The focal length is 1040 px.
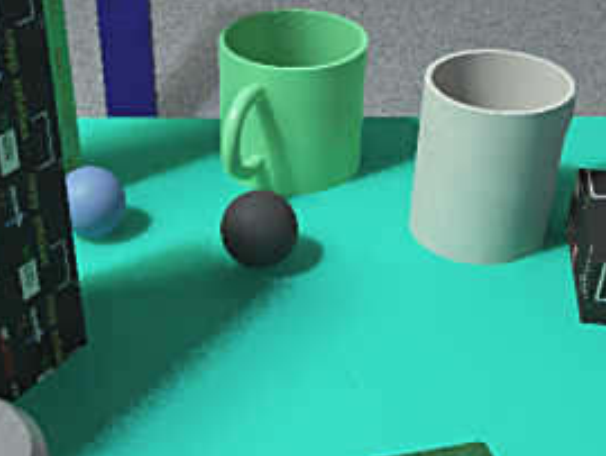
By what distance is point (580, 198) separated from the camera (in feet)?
1.91

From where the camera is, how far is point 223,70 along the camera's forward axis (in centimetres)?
62.9

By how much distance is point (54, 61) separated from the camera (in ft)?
1.90

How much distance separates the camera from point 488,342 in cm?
52.9

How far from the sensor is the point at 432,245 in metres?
0.59

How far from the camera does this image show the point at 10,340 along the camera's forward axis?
46.5 centimetres
